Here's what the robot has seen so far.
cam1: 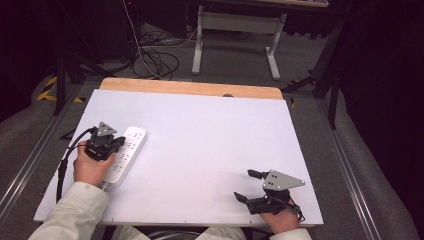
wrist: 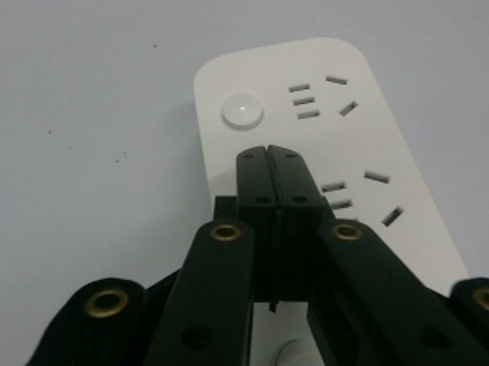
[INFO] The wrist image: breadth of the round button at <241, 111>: 1.5 cm
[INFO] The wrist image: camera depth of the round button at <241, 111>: 12.7 cm
